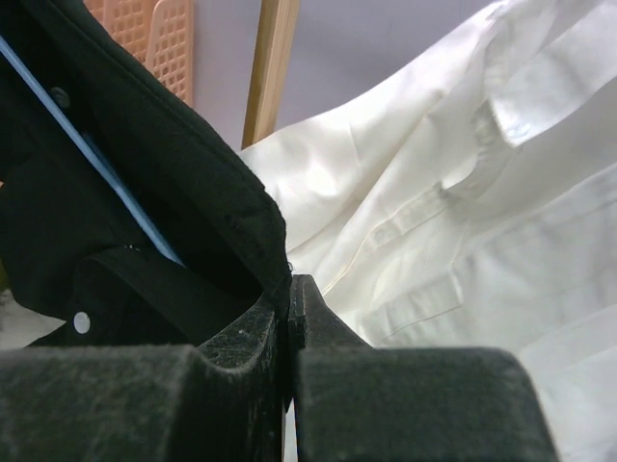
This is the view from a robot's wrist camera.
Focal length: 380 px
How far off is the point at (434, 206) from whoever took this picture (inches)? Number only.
15.9
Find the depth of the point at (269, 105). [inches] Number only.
16.4
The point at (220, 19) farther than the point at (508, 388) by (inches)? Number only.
21.9
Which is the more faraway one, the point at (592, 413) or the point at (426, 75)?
point at (426, 75)
